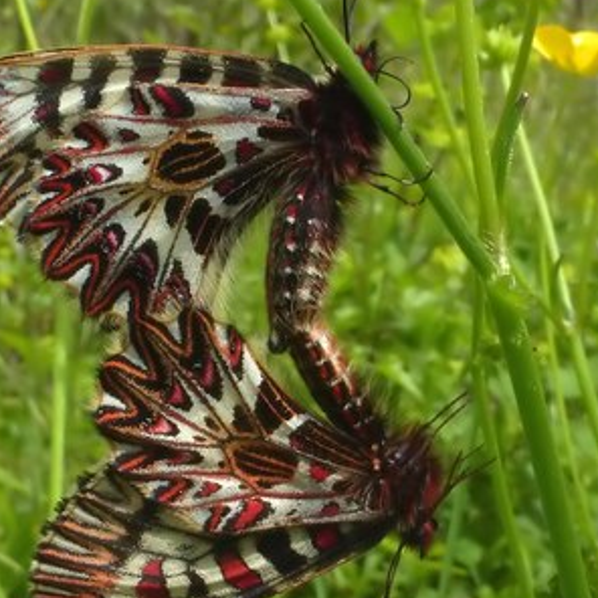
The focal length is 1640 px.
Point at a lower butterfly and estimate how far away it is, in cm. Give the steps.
Location: (219, 487)
Endpoints: (33, 560), (429, 427)
Apparent span = sqrt((429 - 33)^2 + (560 - 427)^2) = 418 px
Actual span: about 2.5 cm
Distance = focal length * actual span / apparent span = 1640 * 2.5 / 418 = 9.8 cm
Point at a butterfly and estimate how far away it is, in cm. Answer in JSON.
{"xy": [166, 166], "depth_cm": 11.4}
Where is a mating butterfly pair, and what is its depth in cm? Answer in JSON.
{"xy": [184, 372], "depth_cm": 9.8}
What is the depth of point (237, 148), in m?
0.116
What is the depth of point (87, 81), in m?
0.111
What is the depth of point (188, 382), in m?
0.097
